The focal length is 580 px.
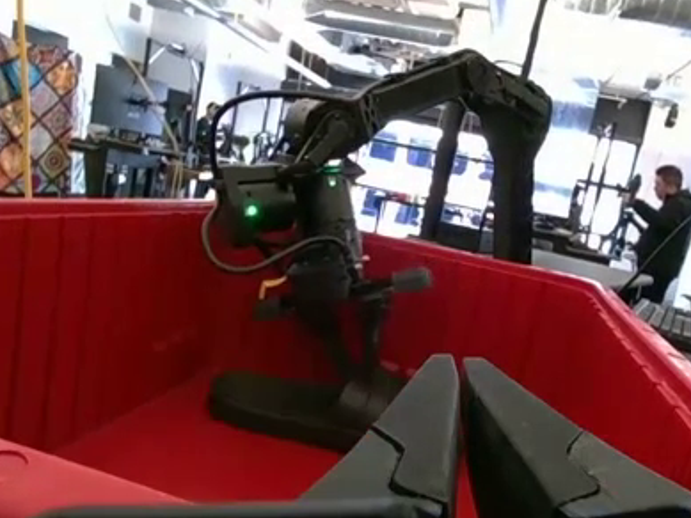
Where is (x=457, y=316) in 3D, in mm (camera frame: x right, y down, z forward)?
(116, 59, 580)

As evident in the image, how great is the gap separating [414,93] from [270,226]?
205mm

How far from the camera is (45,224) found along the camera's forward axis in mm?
388

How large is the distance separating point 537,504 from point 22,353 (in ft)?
1.286

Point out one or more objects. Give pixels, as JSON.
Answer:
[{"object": "bin floor", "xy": [182, 455]}]

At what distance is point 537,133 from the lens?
66.3 cm

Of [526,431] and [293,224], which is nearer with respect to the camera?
[526,431]

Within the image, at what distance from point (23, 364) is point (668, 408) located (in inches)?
14.82

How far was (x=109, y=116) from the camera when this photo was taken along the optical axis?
526.4 centimetres

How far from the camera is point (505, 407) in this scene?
0.265 ft

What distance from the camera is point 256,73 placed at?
6.197 m

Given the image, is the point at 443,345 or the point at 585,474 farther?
the point at 443,345

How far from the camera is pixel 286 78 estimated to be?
6215mm

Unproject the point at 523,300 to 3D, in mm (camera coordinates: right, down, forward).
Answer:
(179, 42, 561)

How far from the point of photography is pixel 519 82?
64.2cm

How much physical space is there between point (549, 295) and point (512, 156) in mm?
201

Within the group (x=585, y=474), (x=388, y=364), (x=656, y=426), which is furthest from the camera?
(x=388, y=364)

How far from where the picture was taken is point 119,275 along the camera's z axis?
0.462m
